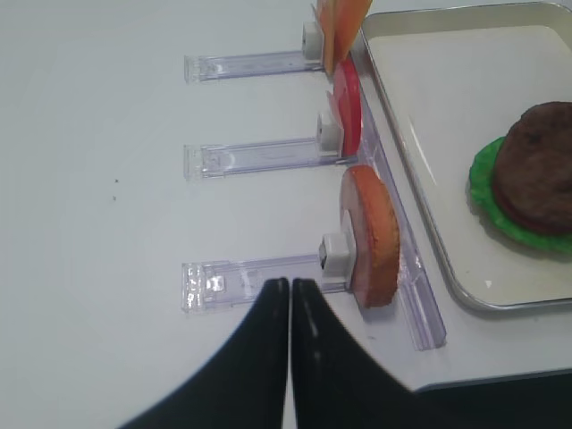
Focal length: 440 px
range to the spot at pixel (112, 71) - 19.7 in
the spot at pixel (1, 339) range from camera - 13.0 in
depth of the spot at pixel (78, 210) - 15.5 in
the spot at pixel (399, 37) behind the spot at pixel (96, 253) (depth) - 5.3 in
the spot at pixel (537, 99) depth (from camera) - 16.9 in
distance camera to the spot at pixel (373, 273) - 10.6 in
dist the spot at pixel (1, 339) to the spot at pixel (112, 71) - 11.9 in
